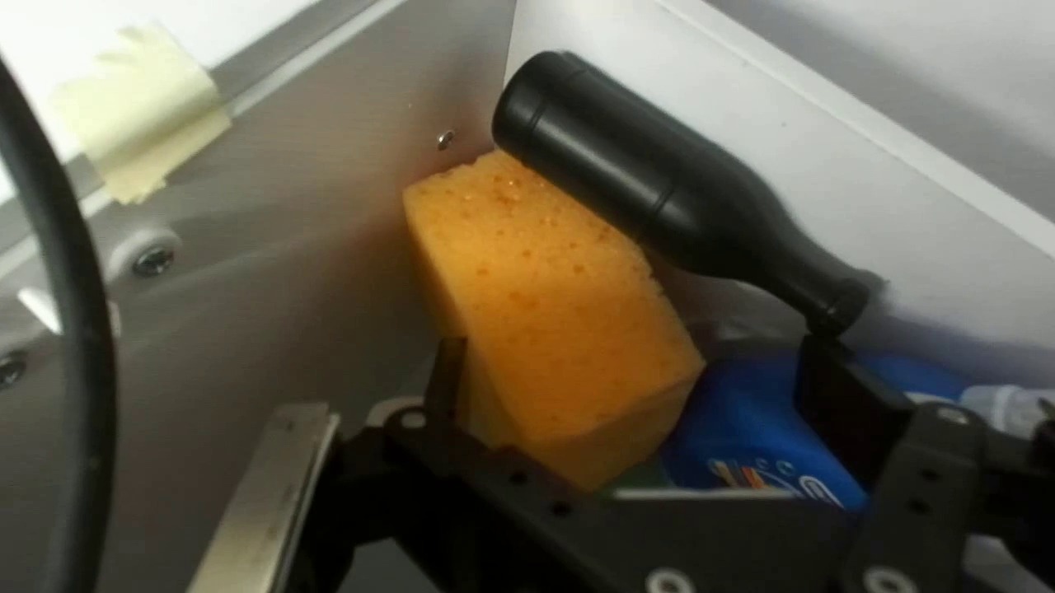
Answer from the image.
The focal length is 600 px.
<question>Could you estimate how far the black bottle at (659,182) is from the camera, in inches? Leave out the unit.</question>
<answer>6.4</answer>
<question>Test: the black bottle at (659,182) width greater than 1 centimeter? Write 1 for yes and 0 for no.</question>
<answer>1</answer>
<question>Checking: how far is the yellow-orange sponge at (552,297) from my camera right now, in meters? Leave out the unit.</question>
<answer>0.170</answer>
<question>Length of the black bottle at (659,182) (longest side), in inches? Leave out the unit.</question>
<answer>4.5</answer>
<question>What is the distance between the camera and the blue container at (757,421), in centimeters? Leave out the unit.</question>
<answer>16.5</answer>
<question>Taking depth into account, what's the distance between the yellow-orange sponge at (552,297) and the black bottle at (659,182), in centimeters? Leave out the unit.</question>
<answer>4.3</answer>
